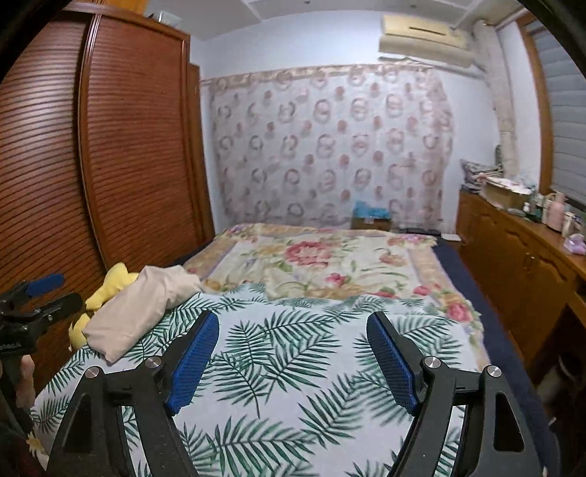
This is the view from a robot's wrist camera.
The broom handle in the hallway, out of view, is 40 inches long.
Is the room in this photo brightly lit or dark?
The room is brightly lit.
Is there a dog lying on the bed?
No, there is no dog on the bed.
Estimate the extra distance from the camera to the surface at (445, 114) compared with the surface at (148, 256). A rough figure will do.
The additional distance from the camera to the surface at (445, 114), beyond the surface at (148, 256), is 572 mm.
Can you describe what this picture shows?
It shows a bedroom with a bed covered in leaf-print and floral fabric, tall brown slatted doors on the left, a patterned curtain at the back, a wooden cabinet on the right, and black gripper jaws in the foreground.
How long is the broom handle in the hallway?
The broom handle is 40 inches long.
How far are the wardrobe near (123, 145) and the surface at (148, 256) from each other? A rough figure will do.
The distance of the wardrobe near (123, 145) from the surface at (148, 256) is about 505 mm.
